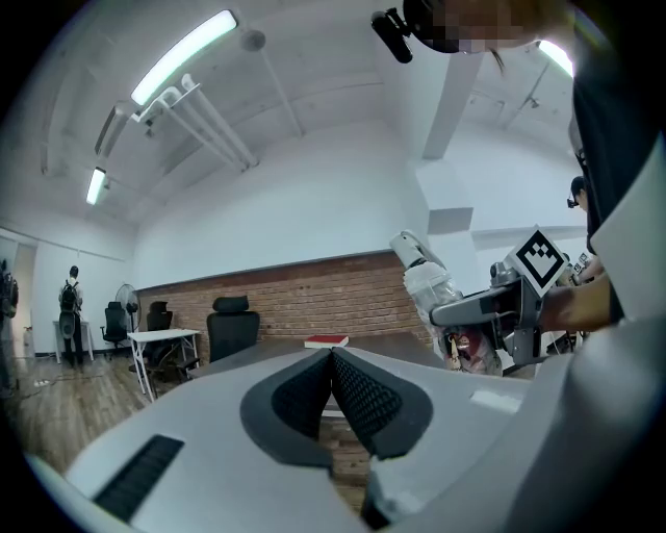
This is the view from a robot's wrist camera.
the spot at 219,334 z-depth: 1.25 metres
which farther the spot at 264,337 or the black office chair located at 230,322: the spot at 264,337
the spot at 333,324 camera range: 1.40 metres
